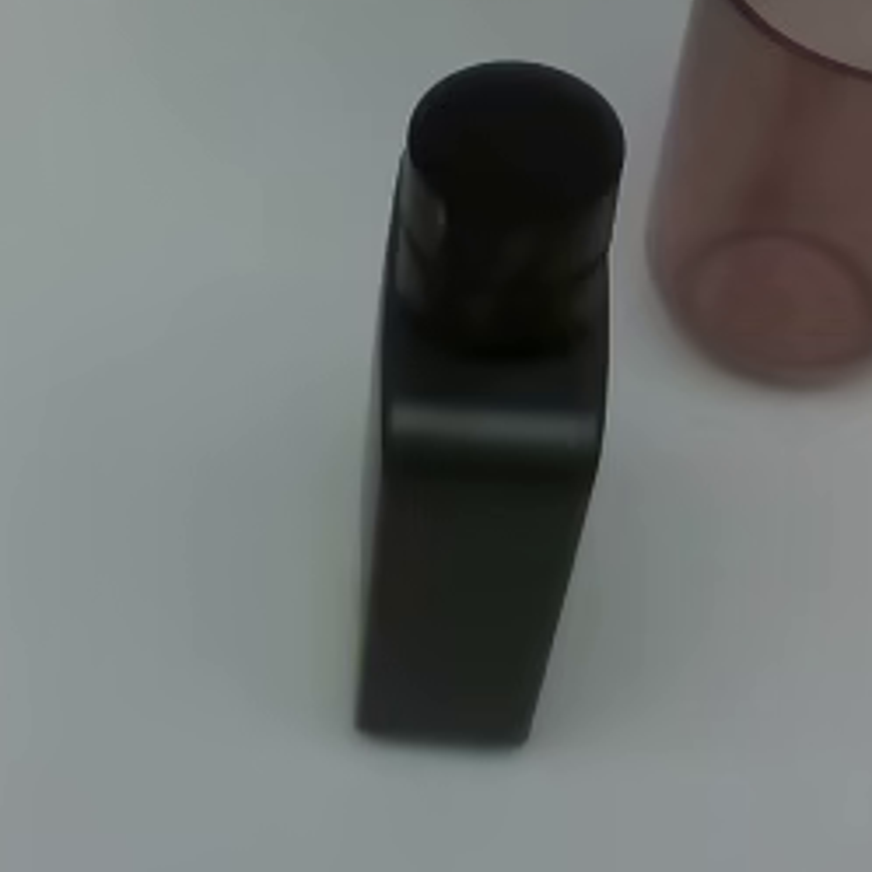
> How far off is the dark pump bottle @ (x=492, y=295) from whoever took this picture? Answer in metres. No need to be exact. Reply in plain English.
From where the picture was taken, the dark pump bottle @ (x=492, y=295) is about 0.30 metres away.
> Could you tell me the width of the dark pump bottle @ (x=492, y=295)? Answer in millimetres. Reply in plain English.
The real-world width of the dark pump bottle @ (x=492, y=295) is close to 34 millimetres.
